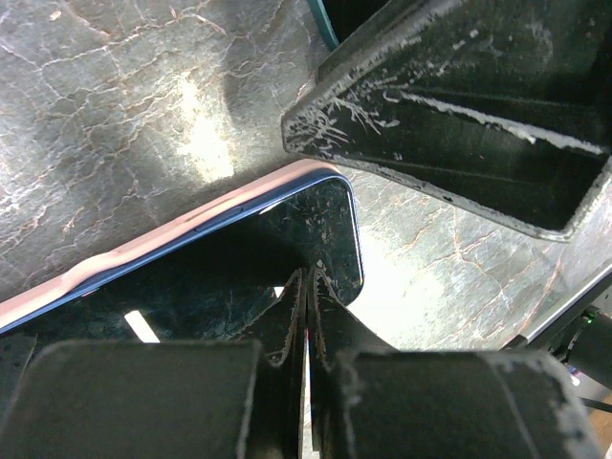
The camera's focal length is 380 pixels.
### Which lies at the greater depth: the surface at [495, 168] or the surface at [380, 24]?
The surface at [380, 24]

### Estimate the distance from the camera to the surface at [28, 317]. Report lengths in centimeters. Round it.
11 cm

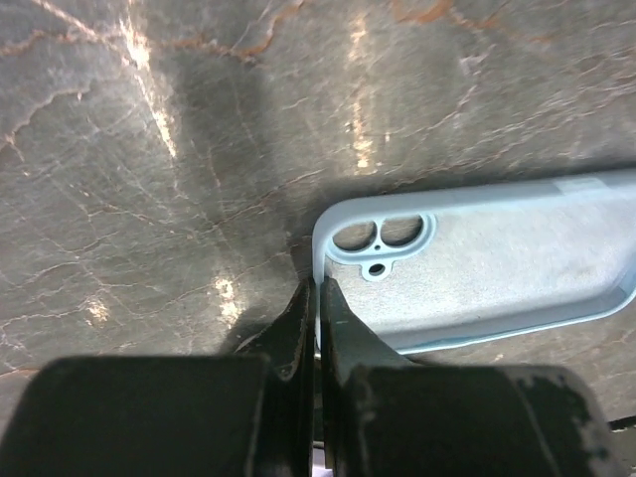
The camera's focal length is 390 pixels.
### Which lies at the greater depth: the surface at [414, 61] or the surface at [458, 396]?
The surface at [414, 61]

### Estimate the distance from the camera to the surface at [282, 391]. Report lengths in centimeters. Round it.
4 cm

